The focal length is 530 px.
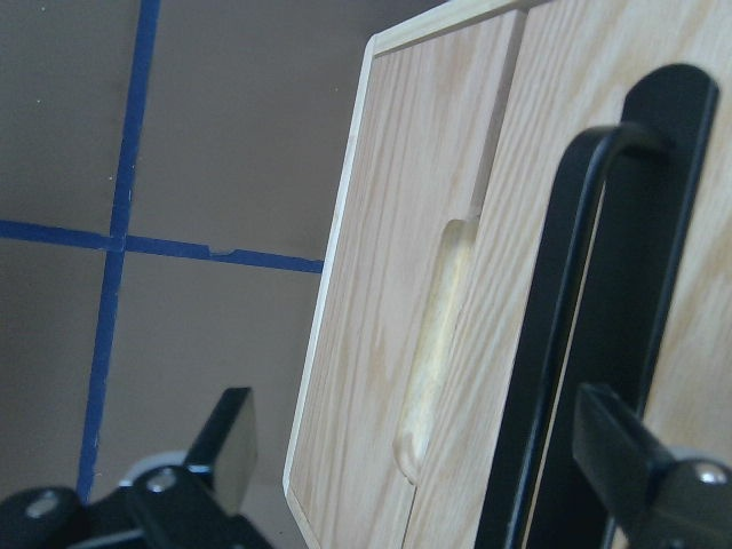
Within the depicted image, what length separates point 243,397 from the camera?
0.13 meters

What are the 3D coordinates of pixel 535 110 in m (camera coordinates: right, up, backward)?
(0.063, 0.063, -0.200)

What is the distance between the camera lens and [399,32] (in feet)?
1.02

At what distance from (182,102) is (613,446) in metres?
0.29

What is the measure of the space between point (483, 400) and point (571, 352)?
64 millimetres

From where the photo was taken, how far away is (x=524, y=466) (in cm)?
13.9

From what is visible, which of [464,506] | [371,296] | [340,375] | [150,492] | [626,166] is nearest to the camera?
[150,492]

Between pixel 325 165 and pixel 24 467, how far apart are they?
263 millimetres

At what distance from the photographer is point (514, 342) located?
7.72 inches

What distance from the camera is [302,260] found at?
1.192ft

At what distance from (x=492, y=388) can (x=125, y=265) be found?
0.757 feet

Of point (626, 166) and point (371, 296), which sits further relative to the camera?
point (371, 296)

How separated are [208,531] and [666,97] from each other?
16.0 centimetres

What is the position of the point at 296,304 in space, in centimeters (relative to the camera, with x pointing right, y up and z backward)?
(-5.0, -2.0, -36.8)

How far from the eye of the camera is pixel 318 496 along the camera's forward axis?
33.0cm

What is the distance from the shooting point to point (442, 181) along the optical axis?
24.8 cm

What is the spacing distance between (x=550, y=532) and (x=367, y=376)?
0.16 m

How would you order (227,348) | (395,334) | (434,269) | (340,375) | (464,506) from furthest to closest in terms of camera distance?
(227,348) → (340,375) → (395,334) → (434,269) → (464,506)

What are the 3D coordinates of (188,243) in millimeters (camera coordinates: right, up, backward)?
(-113, 21, -331)

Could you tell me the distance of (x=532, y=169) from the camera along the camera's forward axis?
0.20 metres

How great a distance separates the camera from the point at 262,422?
372 millimetres

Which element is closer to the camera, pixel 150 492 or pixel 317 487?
pixel 150 492
